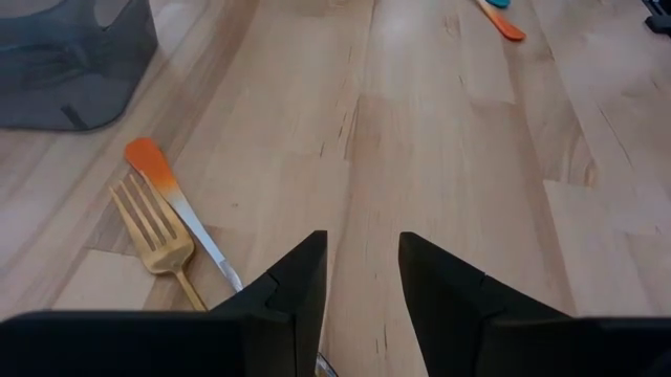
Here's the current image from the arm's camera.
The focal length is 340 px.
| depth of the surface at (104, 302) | 17 centimeters |
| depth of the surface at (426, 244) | 9 centimeters |
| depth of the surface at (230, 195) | 21 centimeters |
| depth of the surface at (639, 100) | 31 centimeters |
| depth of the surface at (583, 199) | 23 centimeters |
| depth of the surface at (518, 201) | 23 centimeters |
